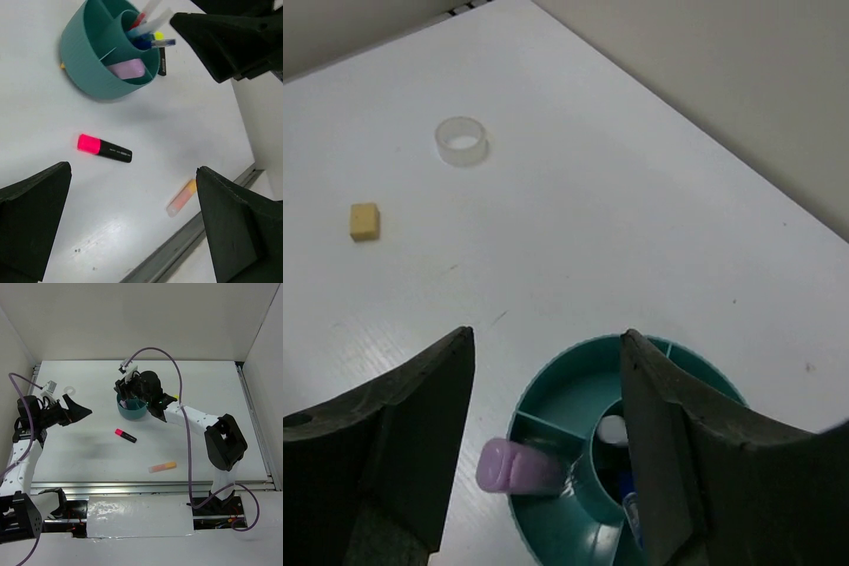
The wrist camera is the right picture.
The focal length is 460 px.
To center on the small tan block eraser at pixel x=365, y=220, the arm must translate left.
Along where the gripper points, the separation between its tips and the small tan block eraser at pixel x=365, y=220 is 22 cm.
